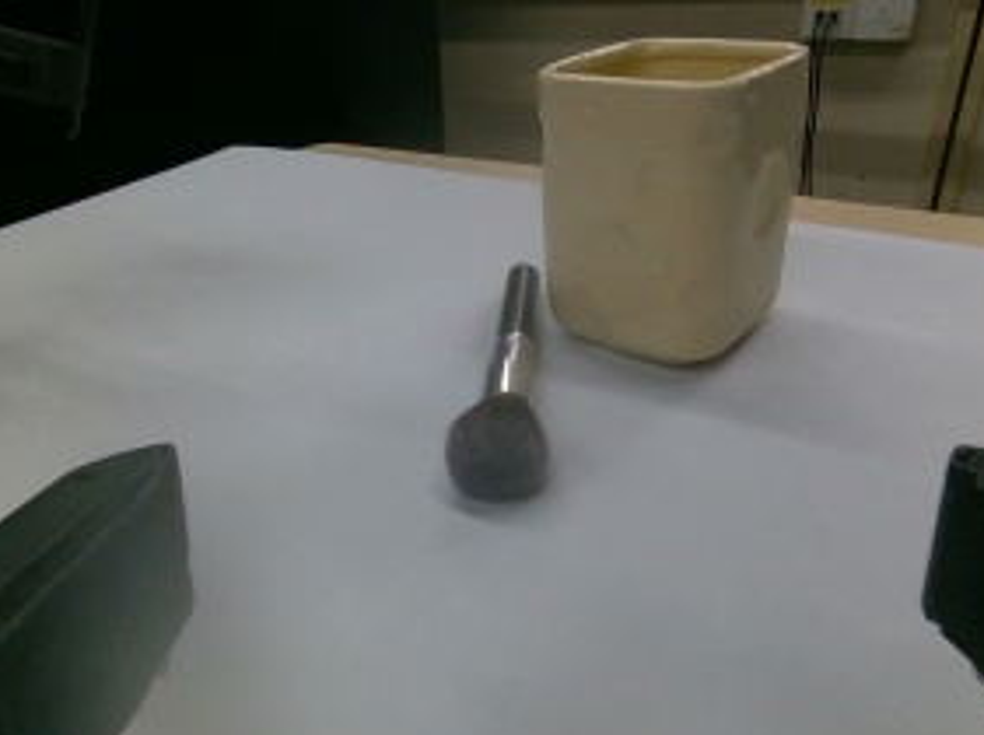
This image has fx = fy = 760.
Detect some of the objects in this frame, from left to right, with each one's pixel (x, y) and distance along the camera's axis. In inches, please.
1. makeup brush: [499, 449], 9.4 in
2. beige ceramic cup: [670, 166], 10.1 in

